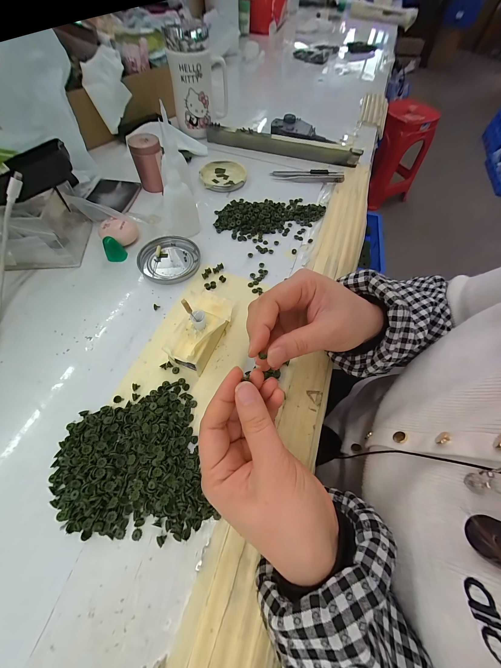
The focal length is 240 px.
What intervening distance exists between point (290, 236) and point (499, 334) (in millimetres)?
260

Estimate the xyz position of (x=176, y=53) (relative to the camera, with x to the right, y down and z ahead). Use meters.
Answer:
(-0.120, -0.452, 0.379)

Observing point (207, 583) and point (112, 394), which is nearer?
point (207, 583)

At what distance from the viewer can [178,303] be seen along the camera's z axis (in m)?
0.284

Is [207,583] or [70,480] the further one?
[70,480]

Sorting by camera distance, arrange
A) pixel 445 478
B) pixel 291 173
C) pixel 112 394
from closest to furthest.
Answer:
pixel 445 478, pixel 112 394, pixel 291 173

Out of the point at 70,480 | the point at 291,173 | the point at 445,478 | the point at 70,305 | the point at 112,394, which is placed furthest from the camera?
the point at 291,173

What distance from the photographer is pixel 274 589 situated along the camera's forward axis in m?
0.139

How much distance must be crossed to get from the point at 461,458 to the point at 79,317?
1.214 ft

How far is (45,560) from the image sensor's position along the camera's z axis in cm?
17.2

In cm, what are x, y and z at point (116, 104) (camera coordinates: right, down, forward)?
(-22.9, -39.4, 40.4)

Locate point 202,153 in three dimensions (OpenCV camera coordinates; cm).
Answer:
(-9.1, -34.4, 44.7)

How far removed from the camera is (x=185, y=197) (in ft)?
0.995

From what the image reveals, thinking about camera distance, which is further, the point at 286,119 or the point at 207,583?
the point at 286,119

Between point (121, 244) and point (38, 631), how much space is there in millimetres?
358

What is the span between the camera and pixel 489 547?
11.7 centimetres

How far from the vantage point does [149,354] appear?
25.3 centimetres

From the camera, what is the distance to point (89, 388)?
0.763 ft

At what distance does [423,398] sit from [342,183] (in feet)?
1.265

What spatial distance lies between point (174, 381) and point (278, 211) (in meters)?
0.301

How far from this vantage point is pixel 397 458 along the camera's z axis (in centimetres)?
19.4

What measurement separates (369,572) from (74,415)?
0.251 meters

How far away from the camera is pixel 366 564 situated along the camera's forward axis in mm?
128
